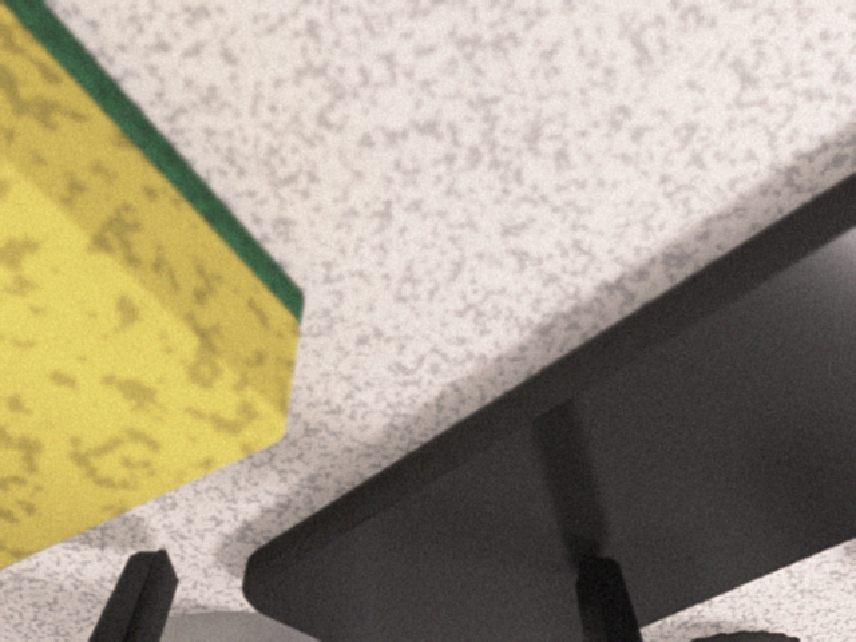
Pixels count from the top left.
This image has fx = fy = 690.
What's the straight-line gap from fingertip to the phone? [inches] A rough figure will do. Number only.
2
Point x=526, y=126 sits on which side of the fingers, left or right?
right
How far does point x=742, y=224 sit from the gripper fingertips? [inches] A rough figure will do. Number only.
3
